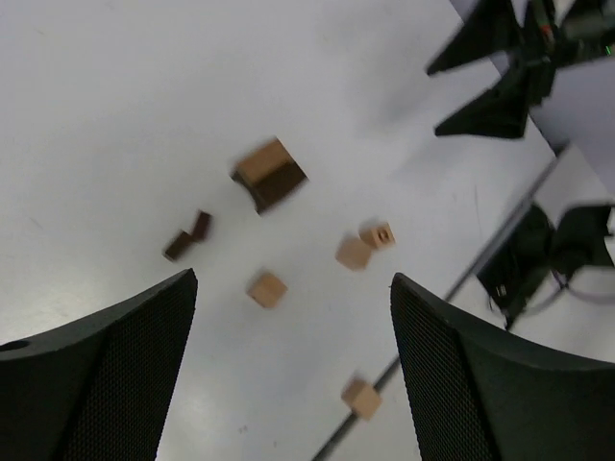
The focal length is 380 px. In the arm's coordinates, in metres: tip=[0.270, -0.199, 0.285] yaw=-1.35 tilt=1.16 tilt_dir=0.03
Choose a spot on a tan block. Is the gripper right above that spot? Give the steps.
Tan block: pixel (353, 254)
Going straight down, the gripper lands at: (201, 305)
Gap right in the picture: about 0.170 m
Gap up in the picture: about 0.063 m
Picture right, in the arm's axes = (cos(yaw), sin(yaw)) = (cos(-1.35), sin(-1.35)) = (0.219, -0.976)
Picture up, in the arm's axes = (-sin(yaw), cos(yaw)) = (0.976, 0.219)
Move = gap right * picture right + gap up * picture up = 0.170 * (0.219, -0.976) + 0.063 * (0.976, 0.219) = (0.099, -0.152) m
Target = tip + move = (0.270, -0.199) + (0.099, -0.152) = (0.369, -0.351) m
Distance to move = sqrt(0.099^2 + (-0.152)^2) = 0.181 m
Lined up (within 0.02 m)? 0.181 >= 0.02, so no
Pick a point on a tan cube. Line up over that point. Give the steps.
Tan cube: pixel (359, 396)
Going straight down, the gripper lands at: (201, 305)
Gap right in the picture: about 0.178 m
Gap up in the picture: about -0.097 m
Picture right, in the arm's axes = (cos(yaw), sin(yaw)) = (cos(-1.35), sin(-1.35)) = (0.219, -0.976)
Picture up, in the arm's axes = (-sin(yaw), cos(yaw)) = (0.976, 0.219)
Move = gap right * picture right + gap up * picture up = 0.178 * (0.219, -0.976) + (-0.097) * (0.976, 0.219) = (-0.056, -0.195) m
Target = tip + move = (0.270, -0.199) + (-0.056, -0.195) = (0.214, -0.394) m
Distance to move = sqrt((-0.056)^2 + (-0.195)^2) = 0.203 m
Already lined up (within 0.02 m)? 0.203 >= 0.02, so no
